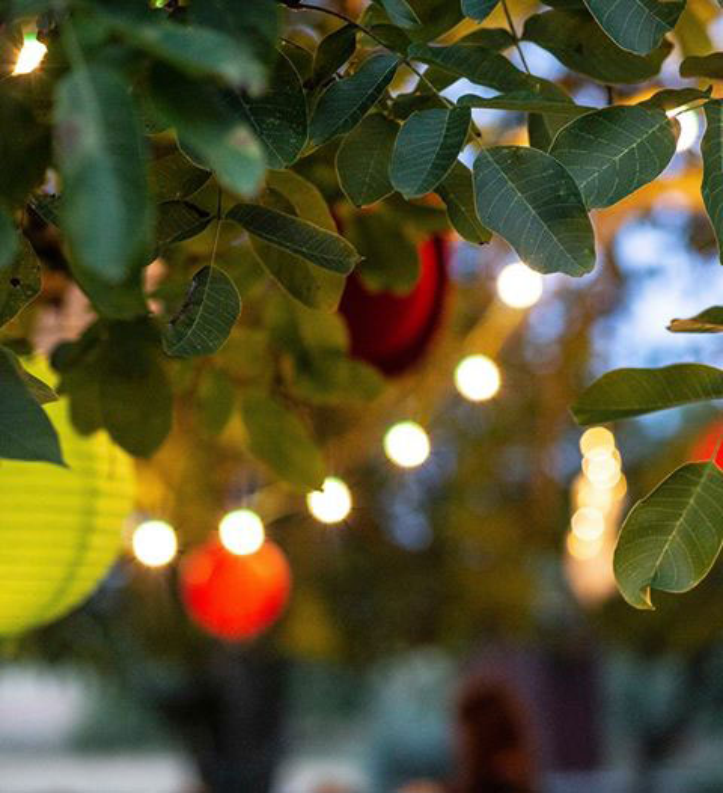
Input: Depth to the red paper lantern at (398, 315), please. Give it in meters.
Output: 3.25
